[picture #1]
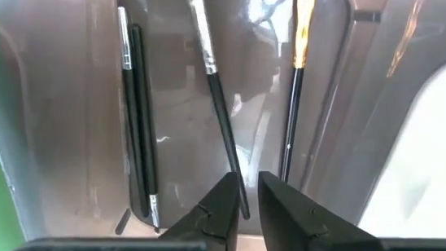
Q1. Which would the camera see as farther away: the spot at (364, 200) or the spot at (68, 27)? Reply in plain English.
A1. The spot at (364, 200) is further away.

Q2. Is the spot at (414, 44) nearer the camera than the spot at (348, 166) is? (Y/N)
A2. Y

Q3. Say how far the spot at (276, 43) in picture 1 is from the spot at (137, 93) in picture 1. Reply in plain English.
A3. Approximately 8.1 cm.

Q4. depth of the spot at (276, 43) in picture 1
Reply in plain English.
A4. It's roughly 14.0 cm from the lens.

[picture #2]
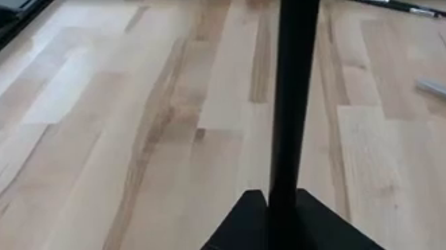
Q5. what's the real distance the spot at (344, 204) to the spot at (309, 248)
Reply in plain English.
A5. It comes to 26.7 cm.

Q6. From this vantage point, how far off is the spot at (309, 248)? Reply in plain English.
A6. Close to 7.6 cm.

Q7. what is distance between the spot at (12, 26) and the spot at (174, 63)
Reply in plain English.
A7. About 23.8 cm, straight-line.

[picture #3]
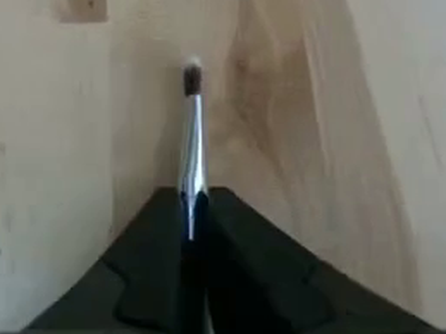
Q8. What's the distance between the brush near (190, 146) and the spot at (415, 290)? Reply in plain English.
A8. About 5.1 cm.

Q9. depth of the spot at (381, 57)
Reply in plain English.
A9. Roughly 12.2 cm.

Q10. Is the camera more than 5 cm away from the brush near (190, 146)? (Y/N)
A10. Y

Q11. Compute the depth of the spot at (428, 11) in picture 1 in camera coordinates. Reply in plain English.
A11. Close to 13.3 cm.

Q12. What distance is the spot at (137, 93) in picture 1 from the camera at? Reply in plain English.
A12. The depth is 15.0 cm.

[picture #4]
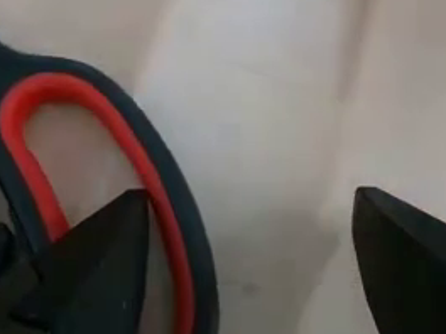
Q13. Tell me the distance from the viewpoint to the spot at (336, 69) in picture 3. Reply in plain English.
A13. Estimated at 11.9 cm.

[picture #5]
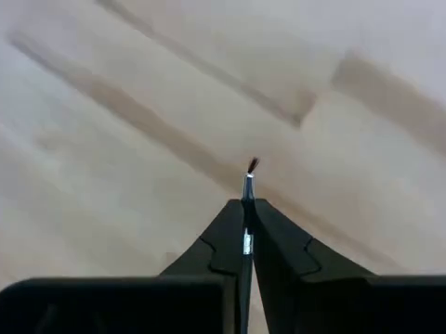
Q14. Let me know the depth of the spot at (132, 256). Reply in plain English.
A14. I'd say 16.3 cm.

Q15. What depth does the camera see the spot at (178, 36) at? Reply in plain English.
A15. Its depth is about 15.0 cm.

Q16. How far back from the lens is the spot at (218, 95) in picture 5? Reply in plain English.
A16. Somewhere near 15.0 cm.

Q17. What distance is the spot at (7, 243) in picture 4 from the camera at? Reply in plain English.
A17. Around 10.2 cm.

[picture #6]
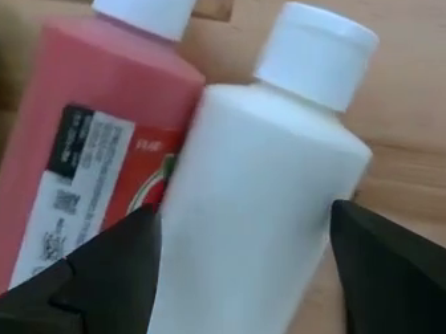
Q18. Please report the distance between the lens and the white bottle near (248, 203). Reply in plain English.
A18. It's 11.0 cm away.

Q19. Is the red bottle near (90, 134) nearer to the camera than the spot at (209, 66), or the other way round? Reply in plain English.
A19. That's the red bottle near (90, 134).

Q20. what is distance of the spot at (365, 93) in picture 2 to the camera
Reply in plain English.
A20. Somewhere near 44.1 cm.

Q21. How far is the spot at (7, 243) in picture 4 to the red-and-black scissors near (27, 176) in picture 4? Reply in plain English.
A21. approx 1.3 cm

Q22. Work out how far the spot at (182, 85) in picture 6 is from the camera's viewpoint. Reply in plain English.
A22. Maybe 11.8 cm.

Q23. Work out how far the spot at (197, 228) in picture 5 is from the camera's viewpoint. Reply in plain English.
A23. Looks like 15.8 cm.

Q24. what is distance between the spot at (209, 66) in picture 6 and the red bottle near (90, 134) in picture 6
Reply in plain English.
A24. approx 5.6 cm

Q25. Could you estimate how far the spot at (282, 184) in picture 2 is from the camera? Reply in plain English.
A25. Its depth is about 8.8 cm.

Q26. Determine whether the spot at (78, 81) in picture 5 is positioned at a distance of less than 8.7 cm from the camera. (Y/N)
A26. N

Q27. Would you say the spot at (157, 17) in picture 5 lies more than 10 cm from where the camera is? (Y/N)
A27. Y

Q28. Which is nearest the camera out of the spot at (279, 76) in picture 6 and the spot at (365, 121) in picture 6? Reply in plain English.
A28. The closer one is the spot at (279, 76) in picture 6.

